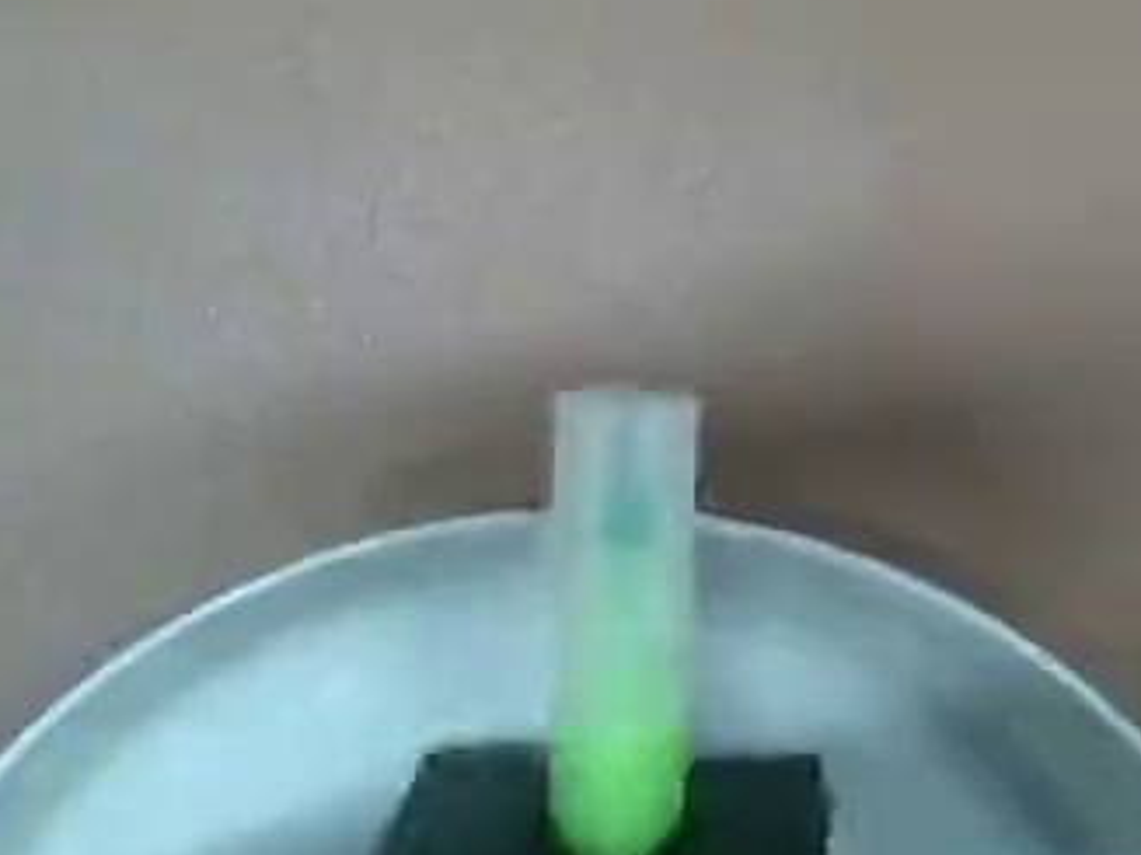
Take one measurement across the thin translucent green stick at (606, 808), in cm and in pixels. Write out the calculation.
Actual size ~ 1.4 cm
Opposite edges: (545, 806), (681, 811)
Size in the image = sqrt((681 - 545)**2 + (811 - 806)**2) = 136 px
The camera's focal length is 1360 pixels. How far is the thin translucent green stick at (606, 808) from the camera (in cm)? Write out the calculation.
Depth = focal length * actual size / size in the image = 1360 * 1.4 / 136 = 14.0 cm
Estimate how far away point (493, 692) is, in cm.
17.1
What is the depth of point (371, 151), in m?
0.173
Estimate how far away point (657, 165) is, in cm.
17.6
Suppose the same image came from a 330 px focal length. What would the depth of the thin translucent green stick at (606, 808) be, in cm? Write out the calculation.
Depth = focal length * actual size / size in the image = 330 * 1.4 / 136 = 3.4 cm
